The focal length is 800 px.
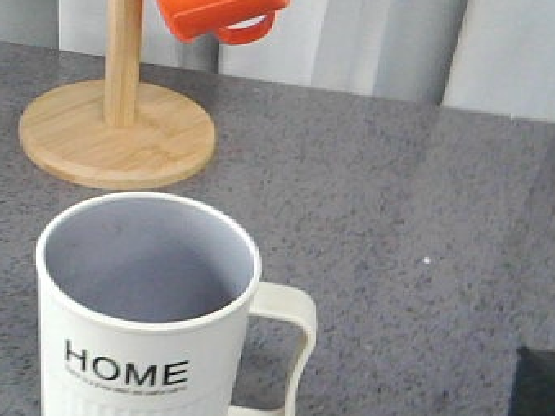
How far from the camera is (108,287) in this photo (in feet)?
1.137

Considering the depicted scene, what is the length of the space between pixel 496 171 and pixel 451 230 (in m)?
0.093

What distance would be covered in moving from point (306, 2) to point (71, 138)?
0.708 feet

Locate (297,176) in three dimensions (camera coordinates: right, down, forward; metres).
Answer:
(0.013, -0.022, 0.544)

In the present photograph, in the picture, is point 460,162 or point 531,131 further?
point 531,131

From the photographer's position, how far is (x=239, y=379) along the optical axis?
1.263 feet

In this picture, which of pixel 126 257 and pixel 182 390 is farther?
pixel 126 257

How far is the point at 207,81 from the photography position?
0.638m

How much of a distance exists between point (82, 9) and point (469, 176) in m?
0.328

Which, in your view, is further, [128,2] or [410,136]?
[410,136]

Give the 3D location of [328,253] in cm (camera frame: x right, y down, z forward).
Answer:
(3.0, 2.7, 47.8)

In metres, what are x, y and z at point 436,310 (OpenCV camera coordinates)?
(0.087, 0.056, 0.451)

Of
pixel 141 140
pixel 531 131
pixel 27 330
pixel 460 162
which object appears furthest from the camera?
pixel 531 131

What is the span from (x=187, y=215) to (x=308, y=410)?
0.115 meters

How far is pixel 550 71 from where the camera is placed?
2.088ft

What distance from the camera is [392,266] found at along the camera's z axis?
478 millimetres

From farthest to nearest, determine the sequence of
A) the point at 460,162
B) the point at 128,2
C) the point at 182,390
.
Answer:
the point at 460,162, the point at 128,2, the point at 182,390

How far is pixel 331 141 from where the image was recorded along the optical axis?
589mm

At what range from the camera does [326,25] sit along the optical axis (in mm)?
628

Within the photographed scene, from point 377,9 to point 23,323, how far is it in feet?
1.221

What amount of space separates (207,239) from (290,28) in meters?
0.341

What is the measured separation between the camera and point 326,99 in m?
0.645

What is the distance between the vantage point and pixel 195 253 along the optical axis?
33.7 cm
